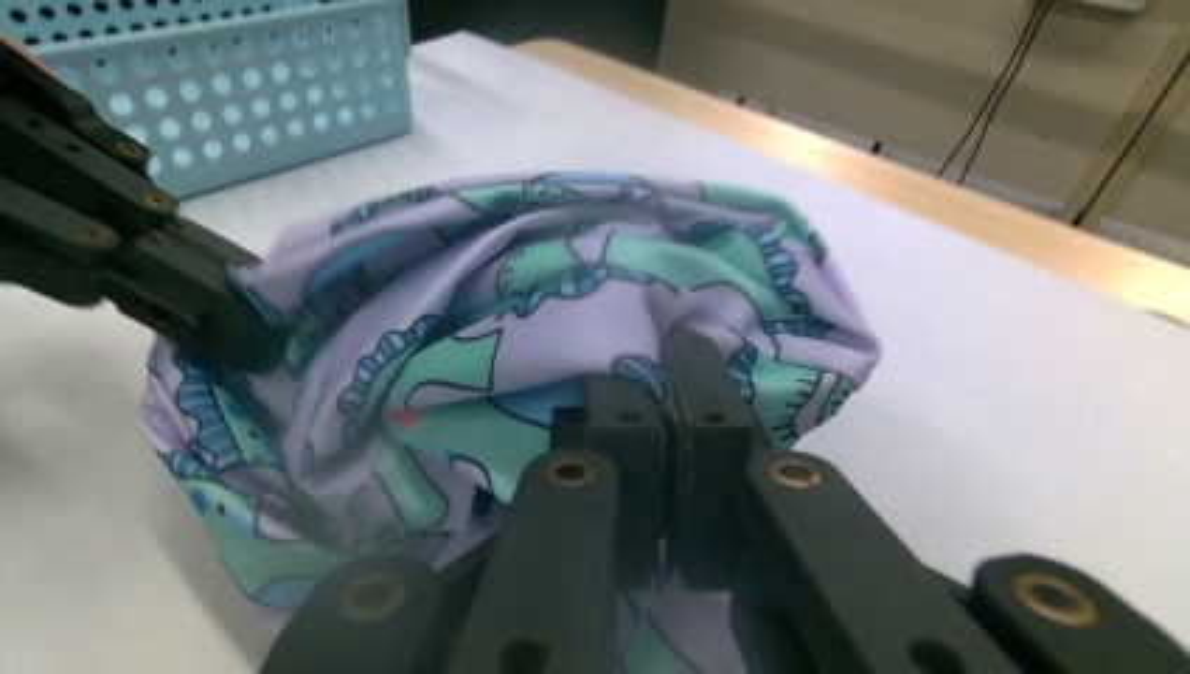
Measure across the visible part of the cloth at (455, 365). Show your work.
Actual span: about 15.4 cm
Edges: (166, 463), (820, 242)
Apparent span = sqrt((820 - 166)^2 + (463 - 242)^2) = 690 px
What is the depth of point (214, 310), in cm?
14.8
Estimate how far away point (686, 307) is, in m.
0.113
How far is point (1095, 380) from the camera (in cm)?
24.7
